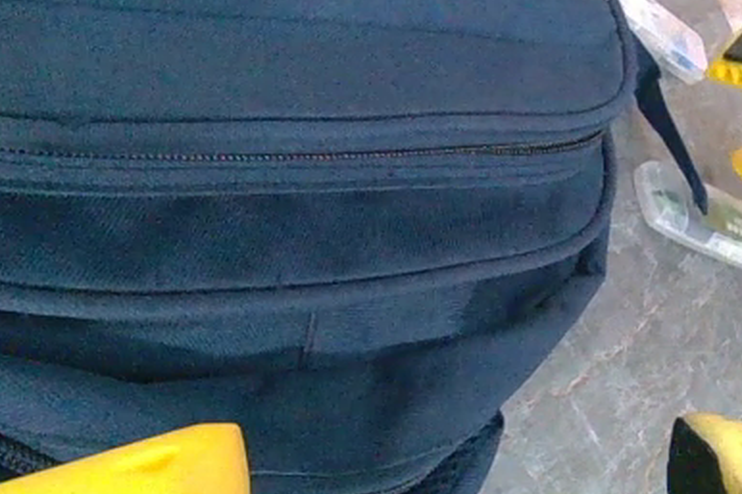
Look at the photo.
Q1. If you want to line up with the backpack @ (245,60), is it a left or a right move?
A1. left

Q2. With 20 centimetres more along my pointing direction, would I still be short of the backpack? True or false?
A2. false

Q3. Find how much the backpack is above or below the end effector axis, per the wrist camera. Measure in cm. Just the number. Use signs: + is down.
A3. -2.3

